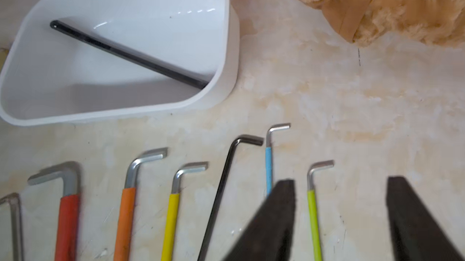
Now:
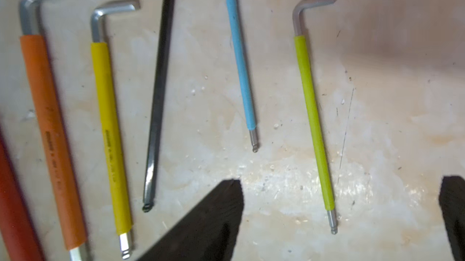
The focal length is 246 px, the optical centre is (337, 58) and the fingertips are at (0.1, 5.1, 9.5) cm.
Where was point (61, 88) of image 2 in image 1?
[135, 229]
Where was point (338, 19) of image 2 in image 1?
[335, 178]
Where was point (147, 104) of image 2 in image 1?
[197, 243]
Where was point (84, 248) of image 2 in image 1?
out of view
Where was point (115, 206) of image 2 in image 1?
out of view
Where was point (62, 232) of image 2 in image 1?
out of view
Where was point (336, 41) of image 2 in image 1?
[334, 194]
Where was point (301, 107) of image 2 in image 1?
[309, 244]
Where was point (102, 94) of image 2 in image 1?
[167, 233]
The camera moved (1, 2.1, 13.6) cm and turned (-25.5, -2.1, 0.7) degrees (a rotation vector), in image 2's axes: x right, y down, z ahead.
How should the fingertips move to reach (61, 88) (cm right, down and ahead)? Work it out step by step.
In image 1: (135, 229)
Lens distortion: small
Without the rotation = (135, 229) rotated by (25.5, 2.1, -0.7) degrees = (182, 98)
Disparity in x = 182 - 61 = 121 px
Pixels from centre = 182 - 337 = -155 px
Depth = (focal length * move right - pixels from centre * move ahead) / disparity = (246 * 1 - (-155) * 13.6) / 121 = (246 - (-2108)) / 121 = 2354 / 121 = 19.5 cm
Right of the camera: about -21.9 cm
Down from the camera: about 2.2 cm
Offset = (right, down, depth) - fingertips = (-21.9, 2.2, 19.5) - (0.1, 5.1, 9.5) = (-22.0, -2.9, 10.0) cm
Between the fingers? no
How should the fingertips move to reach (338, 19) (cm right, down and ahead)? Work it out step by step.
In image 1: (335, 178)
Lens distortion: small, but non-square pixels can throw off triangulation
Depth by eye: about 18.6 cm
Right of the camera: about 0.1 cm
Down from the camera: about -2.8 cm
Offset = (right, down, depth) - fingertips = (0.1, -2.8, 18.6) - (0.1, 5.1, 9.5) = (0.0, -7.9, 9.1) cm
Between the fingers? no
